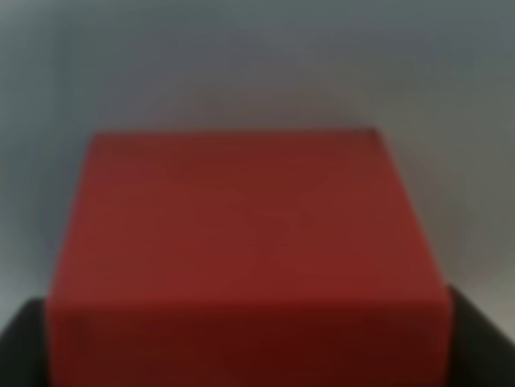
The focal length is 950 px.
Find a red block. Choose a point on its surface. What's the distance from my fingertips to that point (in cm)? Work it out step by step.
Where the fingertips would meet: at (230, 346), depth: about 12.0 cm
Red block: at (251, 302), depth: about 10.2 cm
Forward = object depth - fingertip depth = 10.2 - 12.0 = -1.8 cm
Right of the fingertips: about 0.2 cm
Down from the fingertips: about -0.9 cm
Straight-line distance = sqrt(forward^2 + right^2 + down^2) = sqrt((-1.8)^2 + 0.2^2 + (-0.9)^2) = 2.0 cm
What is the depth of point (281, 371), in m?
0.105
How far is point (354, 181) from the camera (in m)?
0.120
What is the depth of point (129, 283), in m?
0.104
